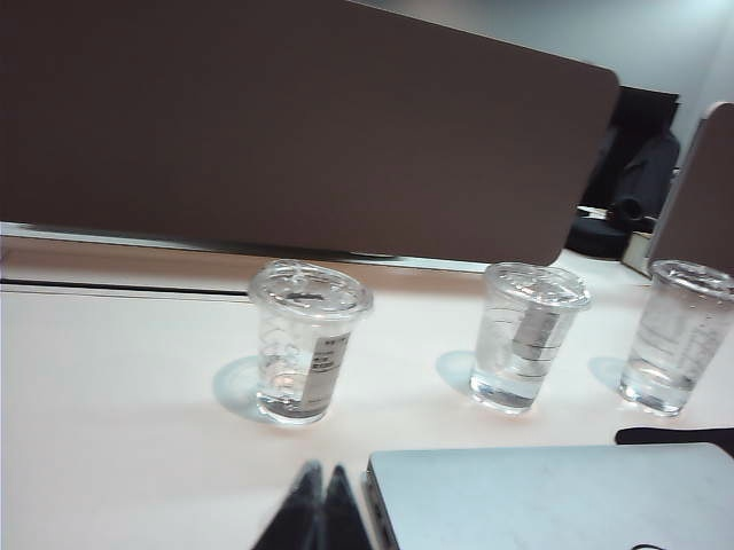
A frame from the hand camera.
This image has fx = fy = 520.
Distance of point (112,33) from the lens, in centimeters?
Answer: Point (112,33) sits about 55.6cm away.
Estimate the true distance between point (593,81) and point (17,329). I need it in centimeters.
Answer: They're about 75.9cm apart.
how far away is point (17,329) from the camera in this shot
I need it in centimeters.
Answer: The depth is 46.3cm.
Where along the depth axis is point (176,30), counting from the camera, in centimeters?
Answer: About 57.2cm from the camera.
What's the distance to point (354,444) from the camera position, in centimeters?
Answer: Point (354,444) sits about 41.4cm away.
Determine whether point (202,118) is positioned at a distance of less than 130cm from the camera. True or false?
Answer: True
